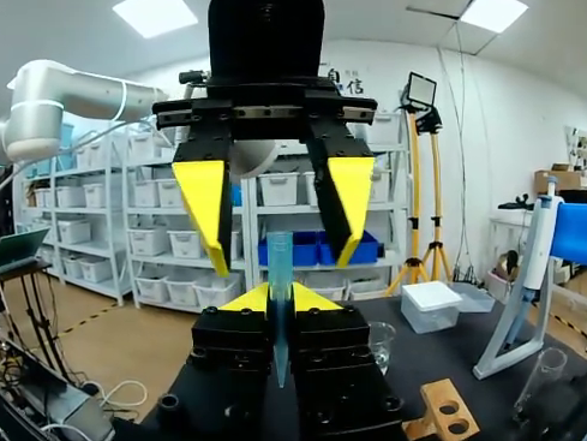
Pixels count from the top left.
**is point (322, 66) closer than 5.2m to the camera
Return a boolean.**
True

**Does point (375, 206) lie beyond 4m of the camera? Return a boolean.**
False

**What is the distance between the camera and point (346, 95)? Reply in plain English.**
Point (346, 95) sits about 2.16m away.

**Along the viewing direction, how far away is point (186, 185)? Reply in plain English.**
Looks like 0.10m.

